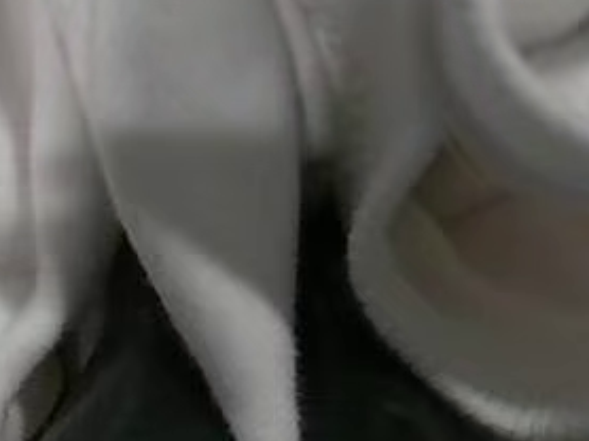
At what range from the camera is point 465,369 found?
0.227ft

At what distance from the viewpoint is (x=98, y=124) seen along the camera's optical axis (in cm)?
6.5

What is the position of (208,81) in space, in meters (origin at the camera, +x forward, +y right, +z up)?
(0.063, -0.006, 0.010)

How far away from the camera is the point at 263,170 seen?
6.4 cm

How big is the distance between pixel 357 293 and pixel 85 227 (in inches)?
0.97

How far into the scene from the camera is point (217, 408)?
0.200ft

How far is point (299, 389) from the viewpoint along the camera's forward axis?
63 mm

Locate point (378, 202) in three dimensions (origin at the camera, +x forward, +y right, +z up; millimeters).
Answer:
(64, 6, 1)

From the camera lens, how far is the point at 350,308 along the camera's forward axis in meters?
0.07

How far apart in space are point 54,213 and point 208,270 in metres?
0.02

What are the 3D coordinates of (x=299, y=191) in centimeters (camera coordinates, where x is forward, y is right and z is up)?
(6.6, 0.0, 0.2)

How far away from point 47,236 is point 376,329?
2.9cm

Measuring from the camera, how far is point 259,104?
63mm

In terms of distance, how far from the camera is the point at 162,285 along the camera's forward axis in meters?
0.06

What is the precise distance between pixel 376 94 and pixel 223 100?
1.1cm

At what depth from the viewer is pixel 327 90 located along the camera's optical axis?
66 mm
